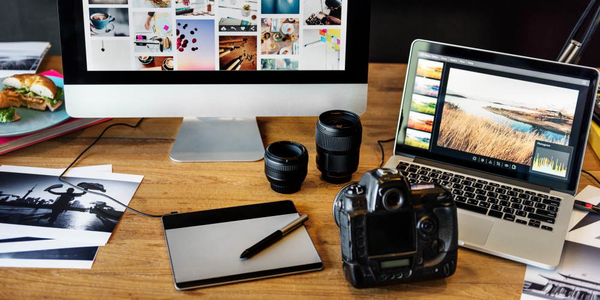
How long would a straight line from the graphics tablet seen at (229,239) to the laptop keyboard seen at (489,196) be?
about 414 mm
What's the straight distance from the dslr camera seen at (395,230) over to pixel (150,52)?
about 515 mm
From this vantage point, how far off is the laptop keyboard?
about 808 mm
Of pixel (360,1) and the graphics tablet, which lies nearer to the camera?
the graphics tablet
What's the distance to the dslr camera from the camera position?
about 656 mm
